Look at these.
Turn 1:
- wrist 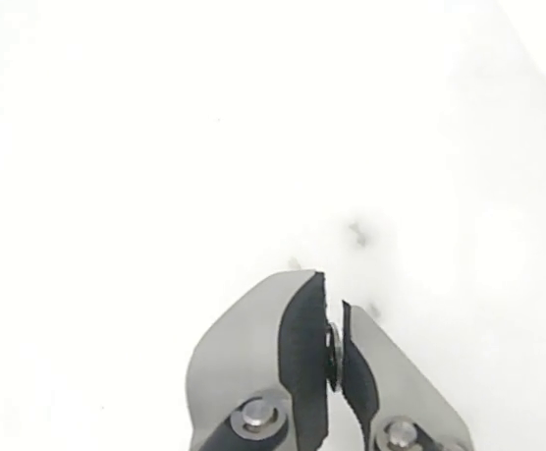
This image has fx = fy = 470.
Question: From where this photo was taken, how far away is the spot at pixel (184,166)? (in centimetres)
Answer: 18.5 centimeters or so.

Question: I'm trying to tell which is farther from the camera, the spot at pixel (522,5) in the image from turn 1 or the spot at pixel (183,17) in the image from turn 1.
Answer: That's the spot at pixel (183,17) in the image from turn 1.

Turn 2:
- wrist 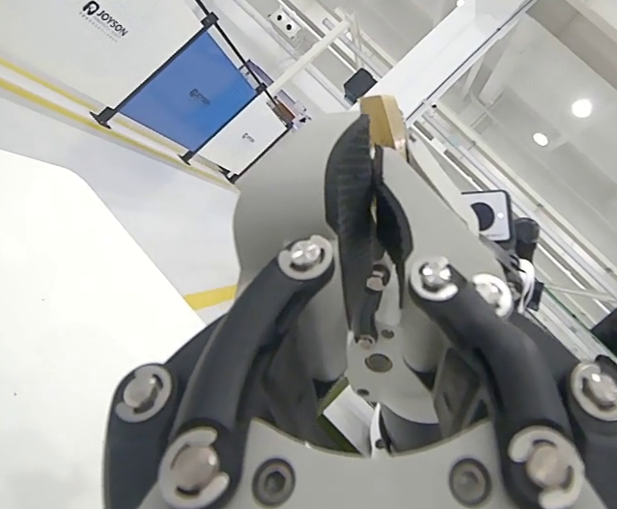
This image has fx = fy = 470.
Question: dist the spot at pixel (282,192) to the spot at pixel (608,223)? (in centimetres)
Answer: The distance is about 753.6 centimeters.

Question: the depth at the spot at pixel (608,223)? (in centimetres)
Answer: Close to 622.3 centimeters.

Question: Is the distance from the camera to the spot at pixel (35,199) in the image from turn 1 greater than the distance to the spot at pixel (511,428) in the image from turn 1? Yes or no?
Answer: Yes.

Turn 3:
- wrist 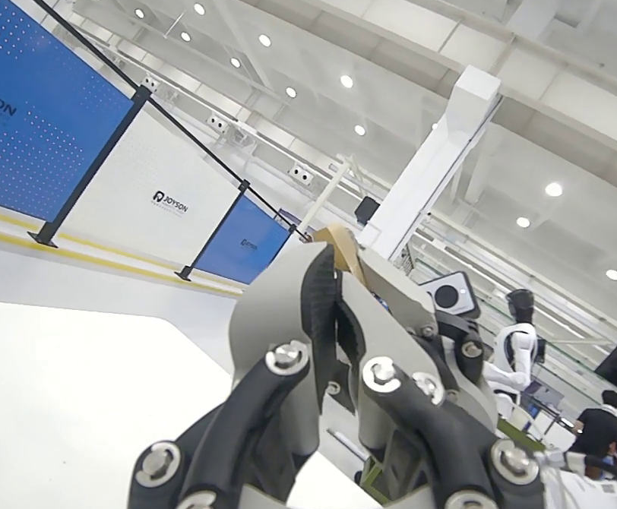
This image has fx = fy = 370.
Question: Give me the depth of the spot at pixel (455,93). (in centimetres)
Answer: Maybe 457.8 centimeters.

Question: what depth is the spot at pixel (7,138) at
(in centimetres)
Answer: It's 198.0 centimeters away.

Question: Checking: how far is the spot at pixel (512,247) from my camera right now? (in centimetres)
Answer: Maybe 634.6 centimeters.

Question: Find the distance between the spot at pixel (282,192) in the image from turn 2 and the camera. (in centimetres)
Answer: Its depth is about 11.9 centimeters.

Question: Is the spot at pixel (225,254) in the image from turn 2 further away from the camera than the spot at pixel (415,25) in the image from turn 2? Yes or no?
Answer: No.

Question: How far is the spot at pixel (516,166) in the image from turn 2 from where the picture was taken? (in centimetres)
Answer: Approximately 649.6 centimeters.

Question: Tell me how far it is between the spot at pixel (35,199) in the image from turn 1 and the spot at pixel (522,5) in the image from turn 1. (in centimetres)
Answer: Best guess: 19.2 centimeters.

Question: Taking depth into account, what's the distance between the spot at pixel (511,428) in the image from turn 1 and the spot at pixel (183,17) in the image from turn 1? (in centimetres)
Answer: Just about 18.8 centimeters.

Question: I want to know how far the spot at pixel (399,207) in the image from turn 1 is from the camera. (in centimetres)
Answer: Close to 16.1 centimeters.

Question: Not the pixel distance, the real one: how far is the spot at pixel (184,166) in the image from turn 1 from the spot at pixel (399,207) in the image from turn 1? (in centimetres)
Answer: Just about 8.0 centimeters.

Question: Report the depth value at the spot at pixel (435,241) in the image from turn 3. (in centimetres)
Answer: Maybe 666.5 centimeters.

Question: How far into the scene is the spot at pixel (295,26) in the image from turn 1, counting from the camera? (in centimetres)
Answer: The depth is 18.2 centimeters.

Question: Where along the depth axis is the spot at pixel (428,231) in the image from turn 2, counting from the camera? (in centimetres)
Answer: I'd say 11.5 centimeters.

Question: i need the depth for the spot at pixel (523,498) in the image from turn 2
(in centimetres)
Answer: Close to 6.8 centimeters.

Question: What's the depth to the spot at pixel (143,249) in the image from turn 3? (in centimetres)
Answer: Maybe 316.2 centimeters.

